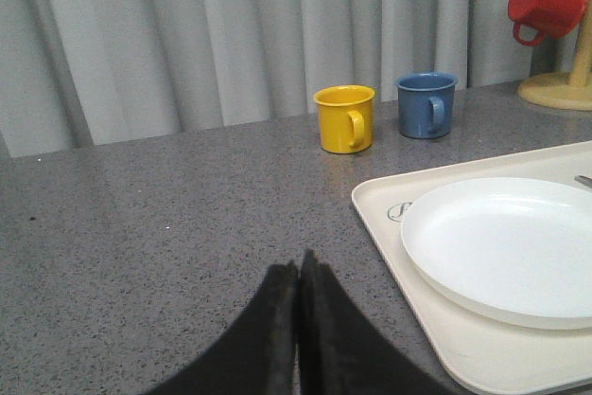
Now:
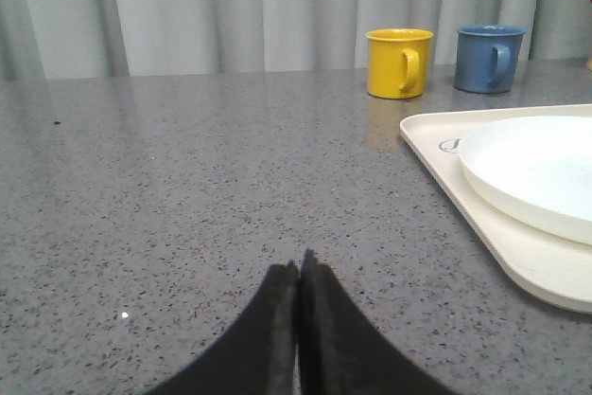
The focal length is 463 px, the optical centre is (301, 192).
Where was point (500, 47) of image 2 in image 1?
[435, 100]
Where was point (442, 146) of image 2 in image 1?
[389, 214]
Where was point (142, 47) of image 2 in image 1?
[102, 116]
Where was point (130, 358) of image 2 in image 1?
out of view
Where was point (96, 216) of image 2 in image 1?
[87, 335]
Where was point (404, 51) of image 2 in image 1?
[349, 114]
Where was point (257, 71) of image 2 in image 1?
[216, 126]
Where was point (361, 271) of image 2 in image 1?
hidden
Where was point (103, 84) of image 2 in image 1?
[68, 157]
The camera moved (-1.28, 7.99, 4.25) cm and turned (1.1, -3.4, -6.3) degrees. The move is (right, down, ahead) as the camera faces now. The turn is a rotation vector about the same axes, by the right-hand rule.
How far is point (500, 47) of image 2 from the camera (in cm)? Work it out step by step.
Same point in image 1: (435, 100)
Lens distortion: small
Without the rotation = (435, 100) rotated by (-1.1, 3.4, 6.3) degrees = (474, 124)
Shift in y = 124 - 47 = 77 px
Pixels from centre = 124 - 192 = -68 px
Depth = (focal length * move down - pixels from centre * move ahead) / shift = (463 * 7.99 - (-68) * 4.25) / 77 = (3699.37 - (-289)) / 77 = 3988.37 / 77 = 51.8 cm
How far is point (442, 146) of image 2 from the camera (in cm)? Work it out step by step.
Same point in image 1: (389, 214)
Lens distortion: small
Without the rotation = (389, 214) rotated by (-1.1, 3.4, 6.3) degrees = (414, 234)
Shift in y = 234 - 146 = 88 px
Pixels from centre = 234 - 192 = 42 px
Depth = (focal length * move down - pixels from centre * move ahead) / shift = (463 * 7.99 - 42 * 4.25) / 88 = (3699.37 - 178.5) / 88 = 3520.87 / 88 = 40.0 cm
